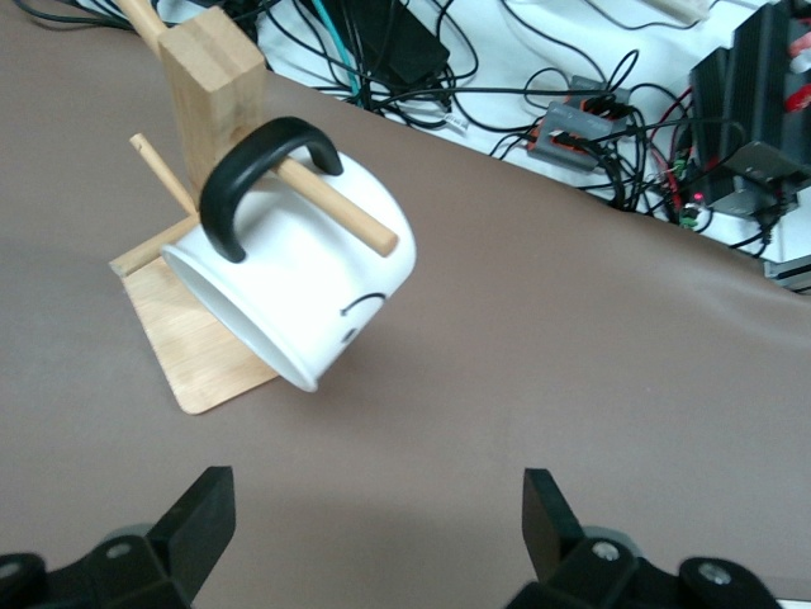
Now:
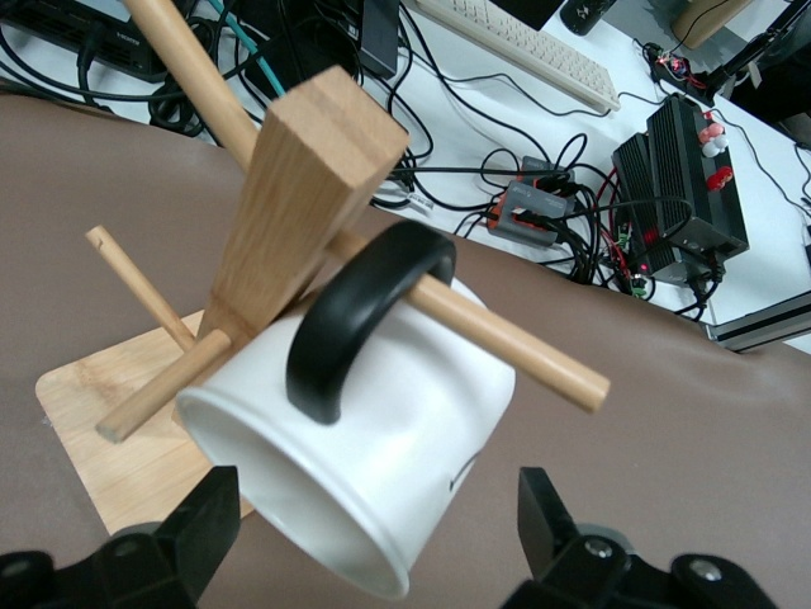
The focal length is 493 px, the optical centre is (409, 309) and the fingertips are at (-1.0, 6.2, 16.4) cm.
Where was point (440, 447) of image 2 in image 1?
[325, 283]
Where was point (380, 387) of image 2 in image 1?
[276, 242]
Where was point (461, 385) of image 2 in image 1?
[339, 244]
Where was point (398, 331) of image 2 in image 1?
[294, 205]
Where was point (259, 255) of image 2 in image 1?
[195, 146]
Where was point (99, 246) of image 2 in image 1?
[139, 149]
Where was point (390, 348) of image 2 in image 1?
[285, 216]
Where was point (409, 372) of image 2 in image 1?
[298, 233]
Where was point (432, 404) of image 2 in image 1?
[316, 254]
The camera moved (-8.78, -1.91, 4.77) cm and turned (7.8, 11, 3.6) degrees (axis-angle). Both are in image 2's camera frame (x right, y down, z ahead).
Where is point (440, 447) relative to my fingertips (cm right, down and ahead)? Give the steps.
In image 1: (325, 283)
Lens distortion: small
Corrected for the turn = (325, 283) rotated by (-7.8, -11, -3.6) degrees = (223, 360)
Disparity in x = 223 - 440 = -217 px
Pixels from centre = 223 - 409 = -186 px
Depth = (focal length * move right - pixels from centre * move ahead) / disparity = (493 * (-8.78) - (-186) * 4.77) / (-217) = (-4328.54 - (-887.22)) / (-217) = -3441.32 / (-217) = 15.9 cm
Right of the camera = (x - centre x) * depth / focal length = (440 - 409) * 15.9 / 493 = 1.0 cm
Down from the camera = (y - centre y) * depth / focal length = (447 - 309) * 15.9 / 493 = 4.5 cm
From the fingertips = (right, down, depth) - fingertips = (1.0, 4.5, 15.9) - (-1.0, 6.2, 16.4) = (2.0, -1.7, -0.5) cm
If I closed now, would that point be between the fingertips? maybe
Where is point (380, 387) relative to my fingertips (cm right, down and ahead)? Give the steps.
In image 1: (276, 242)
Lens distortion: small
Corrected for the turn = (276, 242) rotated by (-7.8, -11, -3.6) degrees = (167, 319)
Disparity in x = 167 - 380 = -213 px
Pixels from centre = 167 - 409 = -242 px
Depth = (focal length * move right - pixels from centre * move ahead) / disparity = (493 * (-8.78) - (-242) * 4.77) / (-213) = (-4328.54 - (-1154.34)) / (-213) = -3174.2 / (-213) = 14.9 cm
Right of the camera = (x - centre x) * depth / focal length = (380 - 409) * 14.9 / 493 = -0.9 cm
Down from the camera = (y - centre y) * depth / focal length = (387 - 309) * 14.9 / 493 = 2.4 cm
From the fingertips = (right, down, depth) - fingertips = (-0.9, 2.4, 14.9) - (-1.0, 6.2, 16.4) = (0.1, -3.8, -1.5) cm
If I closed now, would that point be between the fingertips? no
